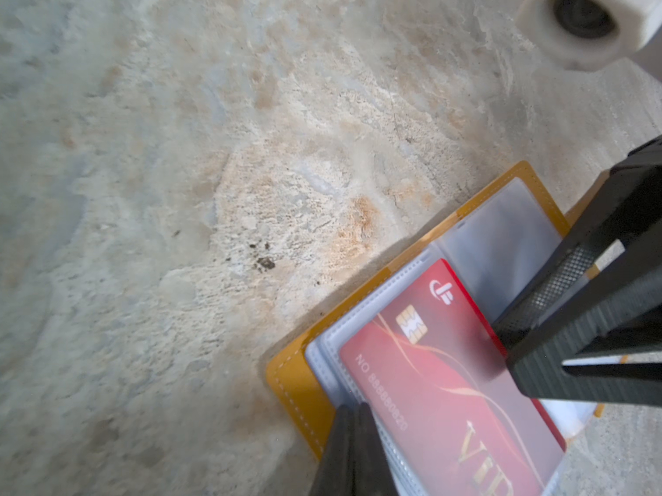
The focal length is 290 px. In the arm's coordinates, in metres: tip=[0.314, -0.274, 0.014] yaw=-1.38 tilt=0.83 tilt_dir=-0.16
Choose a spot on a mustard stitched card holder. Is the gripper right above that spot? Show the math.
Mustard stitched card holder: pixel (298, 382)
Spot straight below the gripper: (340, 415)
Error right in the picture ~ -0.016 m
Error up in the picture ~ 0.011 m
Picture right, in the arm's axes = (cos(yaw), sin(yaw)) = (cos(-1.38), sin(-1.38)) = (0.190, -0.982)
Picture up, in the arm's axes = (-sin(yaw), cos(yaw)) = (0.982, 0.190)
Move = error right * picture right + error up * picture up = -0.016 * (0.190, -0.982) + 0.011 * (0.982, 0.190) = (0.008, 0.018) m
New position = tip + move = (0.314, -0.274) + (0.008, 0.018) = (0.322, -0.256) m
Length of the move = sqrt(0.008**2 + 0.018**2) = 0.01970 m
Lined up (within 0.02 m)? 0.01970 < 0.02, so yes
